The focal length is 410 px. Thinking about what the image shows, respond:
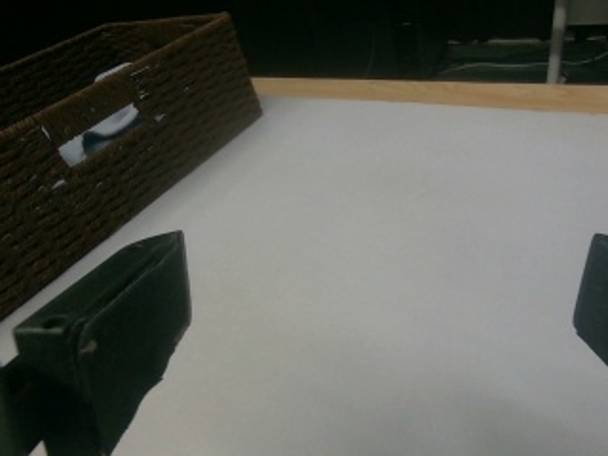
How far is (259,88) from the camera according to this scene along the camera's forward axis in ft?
2.076

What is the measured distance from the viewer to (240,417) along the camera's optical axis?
231 mm

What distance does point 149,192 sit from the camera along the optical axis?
1.391ft

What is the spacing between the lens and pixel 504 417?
0.620 ft

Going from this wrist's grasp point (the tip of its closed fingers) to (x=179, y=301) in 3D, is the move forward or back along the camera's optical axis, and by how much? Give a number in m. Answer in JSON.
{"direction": "back", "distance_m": 0.026}

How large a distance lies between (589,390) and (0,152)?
41.0cm

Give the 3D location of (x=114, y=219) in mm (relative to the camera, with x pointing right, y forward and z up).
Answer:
(-176, 403, 8)

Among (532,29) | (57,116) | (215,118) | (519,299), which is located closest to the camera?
(519,299)

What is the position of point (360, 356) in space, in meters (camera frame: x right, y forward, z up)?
(0.033, 0.236, -0.074)

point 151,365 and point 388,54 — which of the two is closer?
point 151,365

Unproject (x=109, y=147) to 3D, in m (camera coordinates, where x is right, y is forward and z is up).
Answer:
(-0.175, 0.388, 0.073)

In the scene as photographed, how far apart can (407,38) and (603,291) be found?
1.864 meters

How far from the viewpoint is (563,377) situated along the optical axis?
0.193 metres

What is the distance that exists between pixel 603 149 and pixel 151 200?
16.14 inches

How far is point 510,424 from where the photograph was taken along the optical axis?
186mm

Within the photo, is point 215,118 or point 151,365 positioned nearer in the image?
point 151,365

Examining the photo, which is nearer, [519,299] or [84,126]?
[519,299]

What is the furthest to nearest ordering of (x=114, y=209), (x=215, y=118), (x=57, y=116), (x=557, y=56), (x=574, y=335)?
(x=557, y=56), (x=215, y=118), (x=114, y=209), (x=57, y=116), (x=574, y=335)

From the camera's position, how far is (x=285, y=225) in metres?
0.345

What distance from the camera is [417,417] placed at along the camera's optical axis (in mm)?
202

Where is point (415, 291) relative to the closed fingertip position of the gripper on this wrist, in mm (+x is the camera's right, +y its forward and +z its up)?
(52, 147, -34)

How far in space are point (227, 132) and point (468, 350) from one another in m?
0.364

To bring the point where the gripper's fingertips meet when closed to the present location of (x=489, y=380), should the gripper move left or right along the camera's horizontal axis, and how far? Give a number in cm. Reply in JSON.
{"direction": "right", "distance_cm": 7.6}

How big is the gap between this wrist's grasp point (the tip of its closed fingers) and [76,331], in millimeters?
72

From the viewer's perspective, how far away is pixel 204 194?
416 mm

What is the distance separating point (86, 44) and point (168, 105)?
272 mm

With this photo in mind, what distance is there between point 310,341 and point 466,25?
223.6cm
